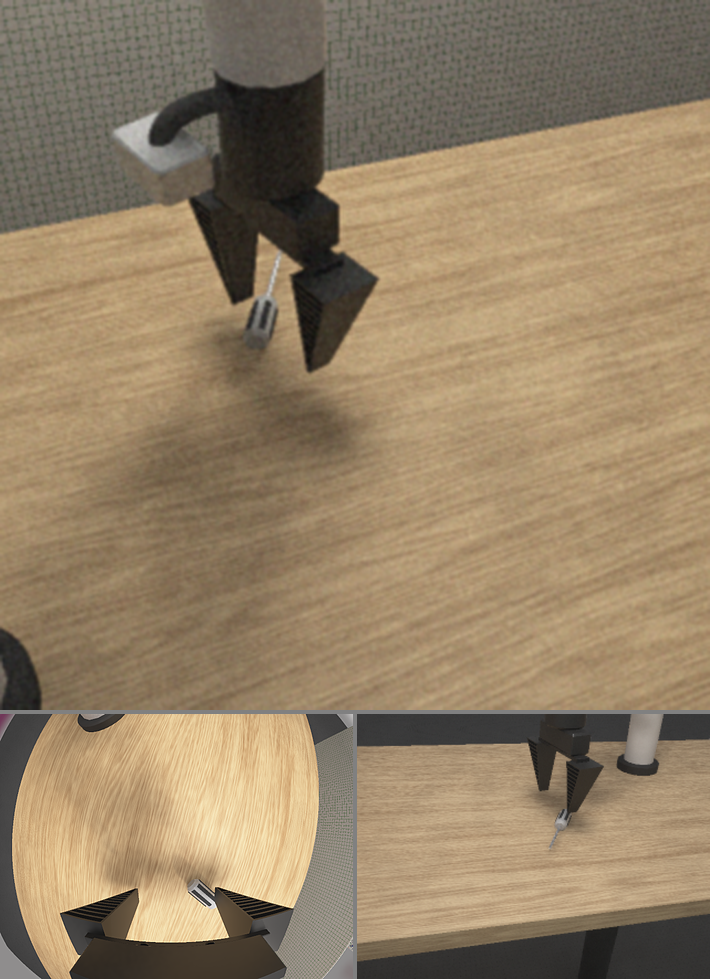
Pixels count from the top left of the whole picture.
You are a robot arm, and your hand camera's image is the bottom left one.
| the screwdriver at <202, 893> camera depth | 16 cm. |
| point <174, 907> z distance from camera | 18 cm. |
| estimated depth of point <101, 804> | 16 cm. |
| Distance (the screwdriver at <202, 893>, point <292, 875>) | 17 cm. |
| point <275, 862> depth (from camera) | 18 cm. |
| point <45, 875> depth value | 17 cm. |
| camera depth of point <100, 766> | 16 cm. |
